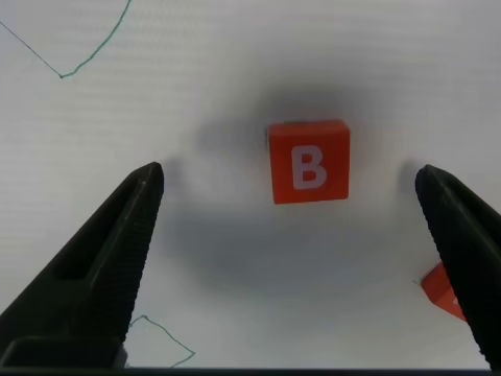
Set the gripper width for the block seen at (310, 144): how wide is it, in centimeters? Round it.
3 centimeters
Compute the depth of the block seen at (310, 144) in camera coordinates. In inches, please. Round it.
5 inches
